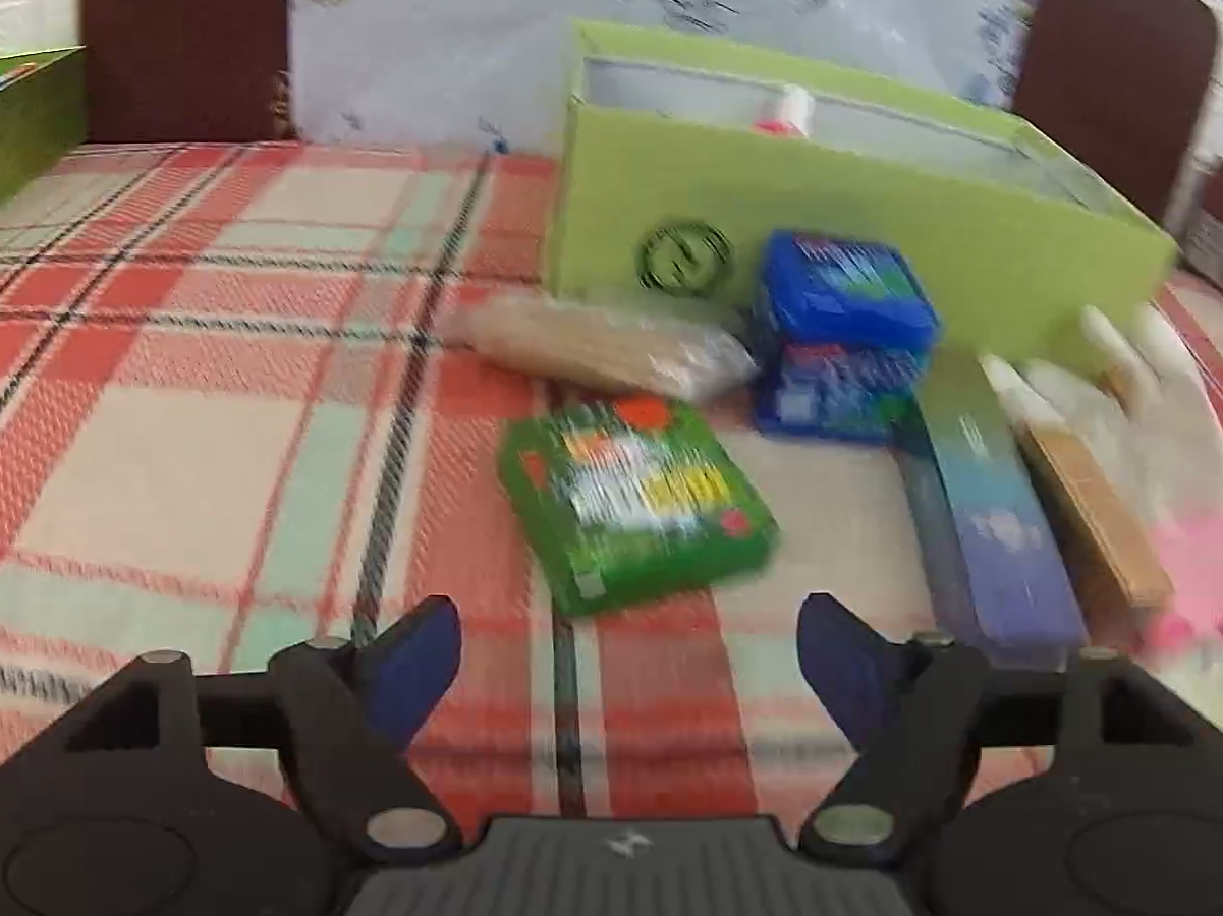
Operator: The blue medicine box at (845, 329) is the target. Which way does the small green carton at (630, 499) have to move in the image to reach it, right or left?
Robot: right
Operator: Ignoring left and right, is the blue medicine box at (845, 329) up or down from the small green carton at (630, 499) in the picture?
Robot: up
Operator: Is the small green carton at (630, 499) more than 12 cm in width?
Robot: no
